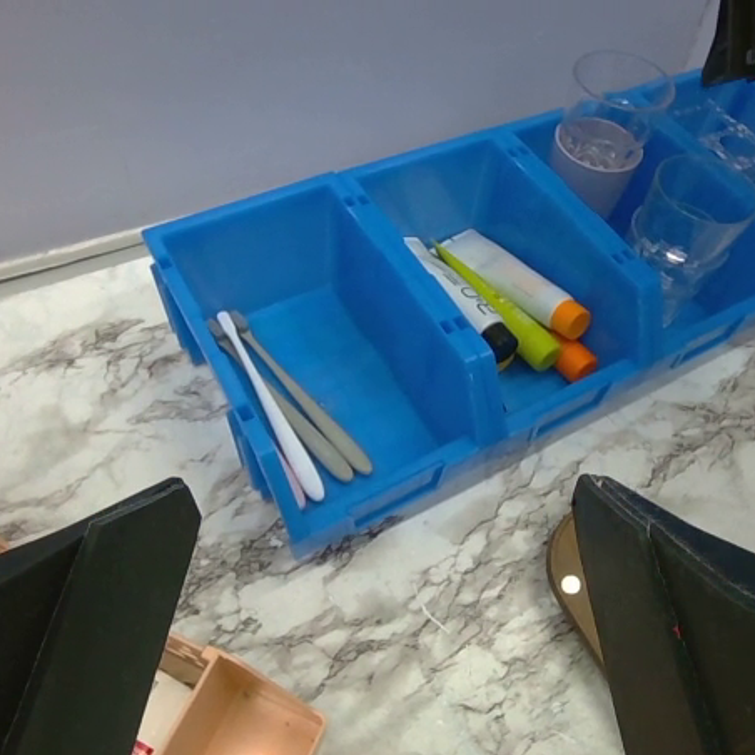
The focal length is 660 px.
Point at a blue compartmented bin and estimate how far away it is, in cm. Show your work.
Position in the image: (306, 258)
Endpoints: (476, 134), (590, 411)
Size in pixels = sqrt((590 - 476)^2 + (411 - 134)^2) = 300 px
Actual size: about 24.9 cm
Distance = focal length * actual size / size in pixels = 660 * 24.9 / 300 = 54.8 cm
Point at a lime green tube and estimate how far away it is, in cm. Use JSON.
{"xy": [537, 346], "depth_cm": 52.4}
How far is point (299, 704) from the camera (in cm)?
36.2
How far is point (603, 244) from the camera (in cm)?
49.3
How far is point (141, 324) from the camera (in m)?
0.549
